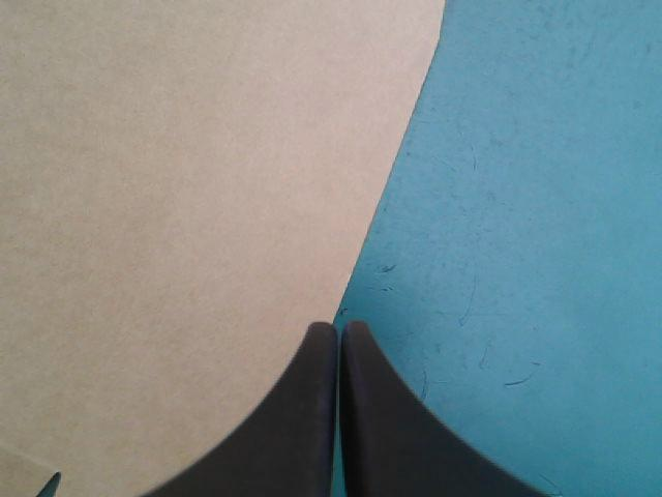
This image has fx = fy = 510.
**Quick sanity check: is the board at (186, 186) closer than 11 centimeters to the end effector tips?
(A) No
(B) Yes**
(A) No

